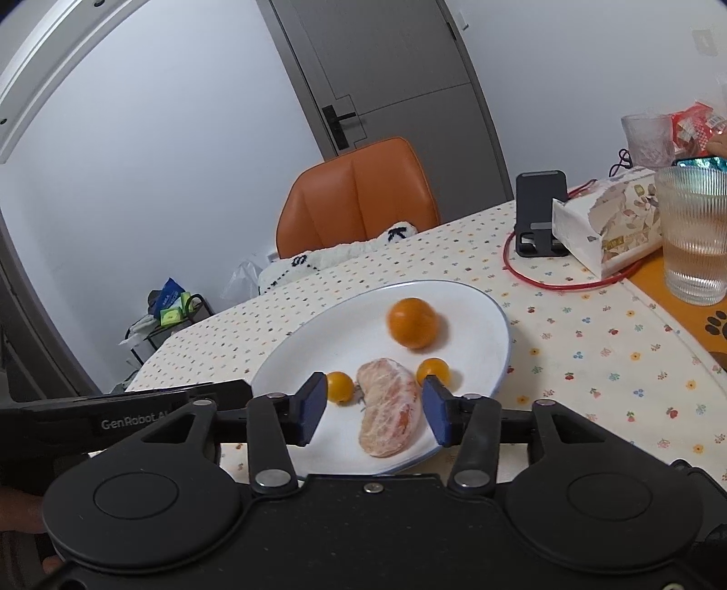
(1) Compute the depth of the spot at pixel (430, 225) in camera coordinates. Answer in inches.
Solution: 27.4 inches
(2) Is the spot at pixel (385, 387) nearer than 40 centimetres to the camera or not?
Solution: yes
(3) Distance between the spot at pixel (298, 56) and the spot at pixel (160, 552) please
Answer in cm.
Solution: 185.5 centimetres
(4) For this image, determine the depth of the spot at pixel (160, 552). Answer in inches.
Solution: 1.2 inches
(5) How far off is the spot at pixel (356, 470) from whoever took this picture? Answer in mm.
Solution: 192 millimetres
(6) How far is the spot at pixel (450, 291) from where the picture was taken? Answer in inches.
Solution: 11.3 inches
